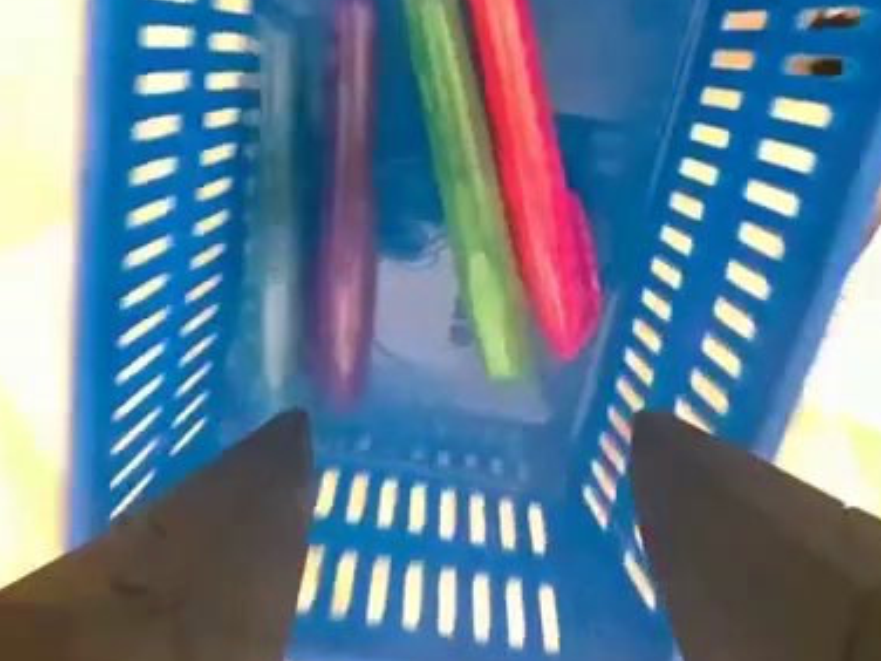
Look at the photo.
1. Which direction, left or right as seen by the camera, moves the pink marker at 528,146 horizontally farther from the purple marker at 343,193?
right
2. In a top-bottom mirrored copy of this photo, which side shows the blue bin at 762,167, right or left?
right
